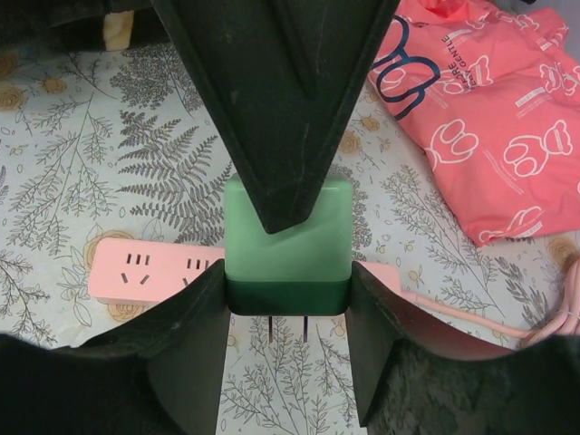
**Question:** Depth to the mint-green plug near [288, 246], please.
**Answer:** About 12.1 centimetres from the camera.

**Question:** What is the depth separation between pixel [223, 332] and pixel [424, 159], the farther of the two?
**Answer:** It's 28.1 centimetres farther away.

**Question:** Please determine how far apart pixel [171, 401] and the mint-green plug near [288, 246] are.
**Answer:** My estimate is 6.0 centimetres.

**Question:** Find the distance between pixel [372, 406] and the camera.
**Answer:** I'd estimate 9.7 centimetres.

